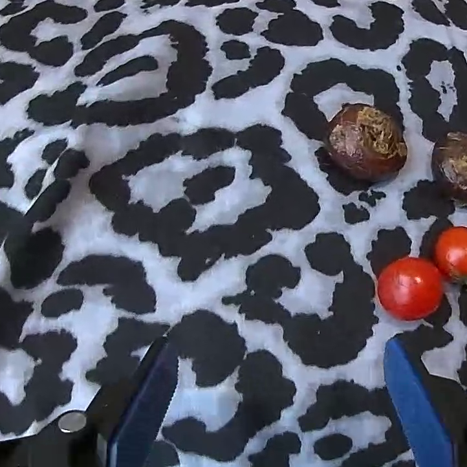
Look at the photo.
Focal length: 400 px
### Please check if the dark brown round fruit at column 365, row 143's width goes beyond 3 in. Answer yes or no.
no

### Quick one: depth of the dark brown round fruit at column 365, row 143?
18.0 cm

